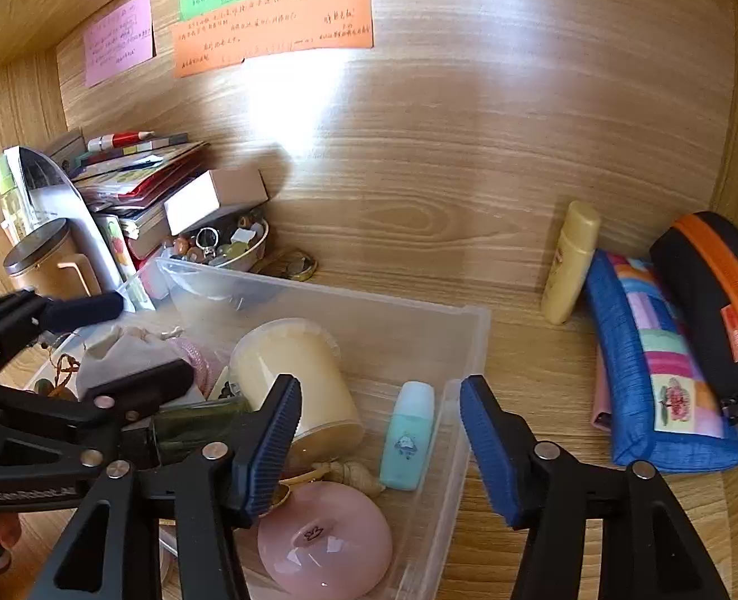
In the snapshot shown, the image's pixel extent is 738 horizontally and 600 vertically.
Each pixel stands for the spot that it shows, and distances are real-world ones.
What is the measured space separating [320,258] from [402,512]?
0.256 m

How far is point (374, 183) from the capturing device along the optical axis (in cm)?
29.3

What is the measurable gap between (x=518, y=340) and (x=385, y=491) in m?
0.162

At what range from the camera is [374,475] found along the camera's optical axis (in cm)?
18.3

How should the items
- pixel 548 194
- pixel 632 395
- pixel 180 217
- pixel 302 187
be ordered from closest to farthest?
pixel 632 395
pixel 548 194
pixel 180 217
pixel 302 187

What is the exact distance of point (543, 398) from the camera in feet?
0.712

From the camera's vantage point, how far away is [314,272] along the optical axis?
1.153ft

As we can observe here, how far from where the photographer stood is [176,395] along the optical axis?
135 mm

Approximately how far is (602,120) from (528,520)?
278mm

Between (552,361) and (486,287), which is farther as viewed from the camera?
(486,287)

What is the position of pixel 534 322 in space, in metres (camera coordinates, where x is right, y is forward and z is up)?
(0.144, 0.278, -0.020)

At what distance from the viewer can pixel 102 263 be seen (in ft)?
0.899

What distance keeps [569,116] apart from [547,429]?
0.232 m

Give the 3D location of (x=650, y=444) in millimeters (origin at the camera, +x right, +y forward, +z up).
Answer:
(147, 125, -77)

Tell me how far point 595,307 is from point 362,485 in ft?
0.671

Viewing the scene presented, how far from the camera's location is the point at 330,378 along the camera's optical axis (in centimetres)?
17.4

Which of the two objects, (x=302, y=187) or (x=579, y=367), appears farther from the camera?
(x=302, y=187)

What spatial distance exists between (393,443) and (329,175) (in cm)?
23.0

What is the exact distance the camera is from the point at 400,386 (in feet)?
0.763

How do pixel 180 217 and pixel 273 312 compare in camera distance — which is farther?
pixel 180 217

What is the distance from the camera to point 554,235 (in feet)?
0.896

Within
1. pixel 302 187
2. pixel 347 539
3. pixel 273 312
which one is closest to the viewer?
pixel 347 539

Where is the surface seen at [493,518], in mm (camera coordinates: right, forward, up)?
(69, 157, -123)
